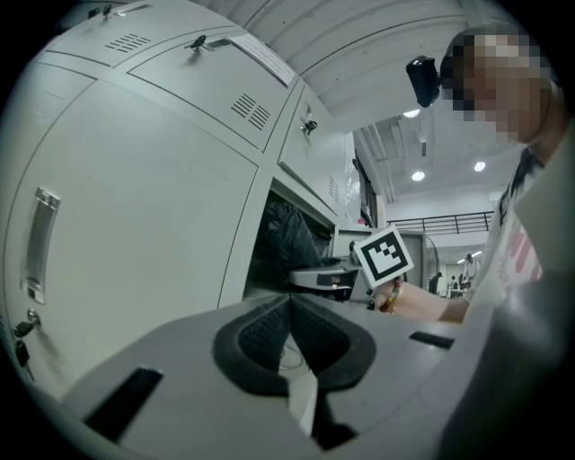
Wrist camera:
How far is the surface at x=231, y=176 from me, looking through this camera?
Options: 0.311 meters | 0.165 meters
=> 0.165 meters
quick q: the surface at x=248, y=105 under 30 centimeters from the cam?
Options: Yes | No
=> Yes
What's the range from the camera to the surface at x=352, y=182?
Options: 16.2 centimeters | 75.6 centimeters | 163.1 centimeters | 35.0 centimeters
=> 75.6 centimeters
